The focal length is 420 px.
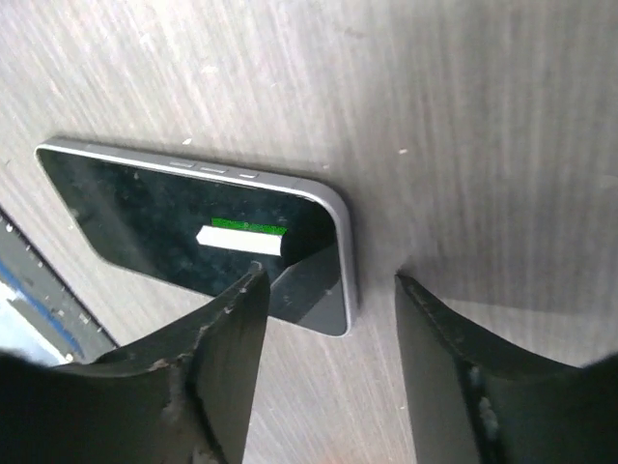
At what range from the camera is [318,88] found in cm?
11.3

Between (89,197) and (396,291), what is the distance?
0.146 meters

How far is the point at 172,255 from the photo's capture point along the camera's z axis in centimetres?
19.2

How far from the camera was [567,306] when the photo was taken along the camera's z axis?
12.2 centimetres

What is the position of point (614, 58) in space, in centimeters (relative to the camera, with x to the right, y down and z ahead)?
(6.1, -3.5, 7.8)

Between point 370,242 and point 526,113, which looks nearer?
point 526,113

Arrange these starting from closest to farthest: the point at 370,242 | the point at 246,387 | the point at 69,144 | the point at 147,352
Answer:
the point at 147,352 < the point at 246,387 < the point at 370,242 < the point at 69,144

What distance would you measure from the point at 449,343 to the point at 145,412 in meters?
0.056

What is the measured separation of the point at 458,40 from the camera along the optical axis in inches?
3.52

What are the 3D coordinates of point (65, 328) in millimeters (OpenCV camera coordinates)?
(-203, 80, 362)

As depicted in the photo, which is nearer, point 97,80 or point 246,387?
point 246,387

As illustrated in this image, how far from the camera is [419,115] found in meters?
0.105

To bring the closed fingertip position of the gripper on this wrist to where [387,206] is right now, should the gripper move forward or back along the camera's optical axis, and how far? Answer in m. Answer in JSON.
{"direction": "back", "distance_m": 0.021}

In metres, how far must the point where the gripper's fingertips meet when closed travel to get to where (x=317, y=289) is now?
0.011

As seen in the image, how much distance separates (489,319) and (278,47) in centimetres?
11.0

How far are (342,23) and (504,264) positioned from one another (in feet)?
0.269

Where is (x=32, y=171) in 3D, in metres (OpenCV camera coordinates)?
(-0.136, -0.030, 0.214)

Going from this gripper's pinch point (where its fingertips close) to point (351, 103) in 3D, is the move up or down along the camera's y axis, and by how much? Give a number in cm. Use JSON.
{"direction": "up", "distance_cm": 5.2}

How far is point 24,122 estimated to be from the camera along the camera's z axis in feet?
0.619

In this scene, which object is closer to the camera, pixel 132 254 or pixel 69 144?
pixel 69 144

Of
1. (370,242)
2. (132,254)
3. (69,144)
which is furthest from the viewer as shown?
(132,254)

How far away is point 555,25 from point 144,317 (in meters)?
0.269

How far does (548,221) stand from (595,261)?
18 millimetres

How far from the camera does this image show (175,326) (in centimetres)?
9.7

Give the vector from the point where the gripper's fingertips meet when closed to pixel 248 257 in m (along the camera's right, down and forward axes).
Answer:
(-0.031, -0.007, 0.016)

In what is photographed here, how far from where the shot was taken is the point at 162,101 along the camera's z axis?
14.3cm

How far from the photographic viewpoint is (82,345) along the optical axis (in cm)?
37.4
